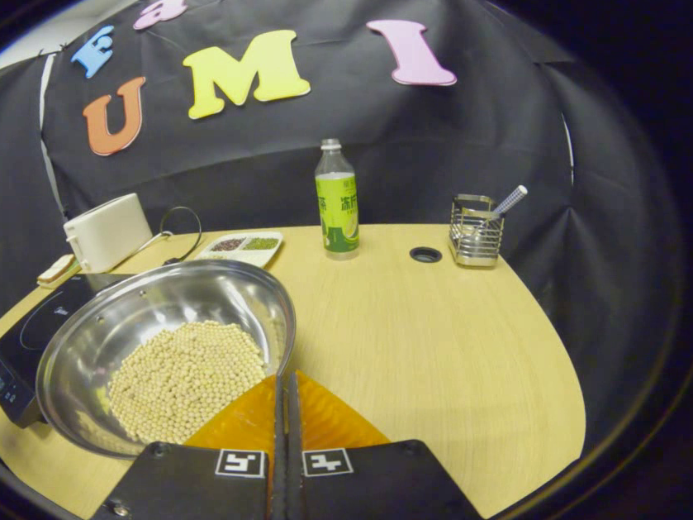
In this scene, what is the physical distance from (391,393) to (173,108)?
0.90 m

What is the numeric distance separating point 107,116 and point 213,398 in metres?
0.99

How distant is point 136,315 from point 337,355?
226 millimetres

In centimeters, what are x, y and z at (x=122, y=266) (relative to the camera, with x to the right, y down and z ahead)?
(-51.0, 0.9, 45.1)

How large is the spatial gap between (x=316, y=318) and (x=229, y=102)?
2.219 ft

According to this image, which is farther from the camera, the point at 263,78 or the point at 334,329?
the point at 263,78

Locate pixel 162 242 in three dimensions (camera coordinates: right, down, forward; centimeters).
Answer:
(-47.7, -6.0, 57.2)

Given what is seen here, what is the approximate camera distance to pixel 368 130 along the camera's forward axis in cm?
58.9

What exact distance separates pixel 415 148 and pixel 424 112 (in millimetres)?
116

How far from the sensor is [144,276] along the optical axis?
0.23m

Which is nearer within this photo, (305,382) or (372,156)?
(305,382)

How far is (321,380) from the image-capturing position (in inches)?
8.62

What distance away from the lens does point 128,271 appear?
427 mm

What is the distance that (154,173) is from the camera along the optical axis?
0.62 meters

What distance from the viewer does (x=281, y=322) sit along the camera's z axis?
0.20 meters

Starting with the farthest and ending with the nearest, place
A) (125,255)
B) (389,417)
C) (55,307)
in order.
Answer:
(125,255), (55,307), (389,417)

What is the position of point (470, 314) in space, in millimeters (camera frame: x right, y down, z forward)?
(154, 70, 293)

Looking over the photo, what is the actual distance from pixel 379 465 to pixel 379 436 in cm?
2.6

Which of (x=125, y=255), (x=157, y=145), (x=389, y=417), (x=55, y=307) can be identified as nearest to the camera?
(x=389, y=417)

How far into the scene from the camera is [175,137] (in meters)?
0.58

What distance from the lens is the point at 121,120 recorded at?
0.50 metres

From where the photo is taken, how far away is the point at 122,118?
49.9 cm

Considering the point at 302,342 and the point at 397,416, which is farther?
the point at 302,342
